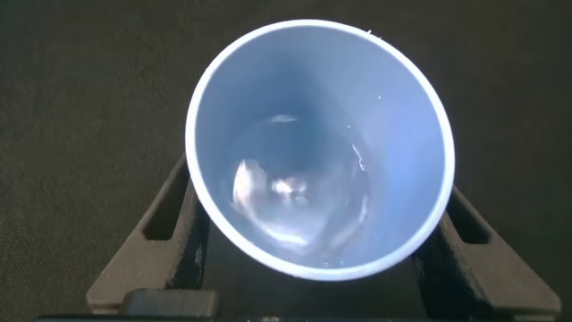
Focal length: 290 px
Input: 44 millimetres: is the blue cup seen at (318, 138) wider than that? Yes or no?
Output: yes
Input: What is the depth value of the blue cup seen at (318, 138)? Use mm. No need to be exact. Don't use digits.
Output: one hundred thirty-three millimetres
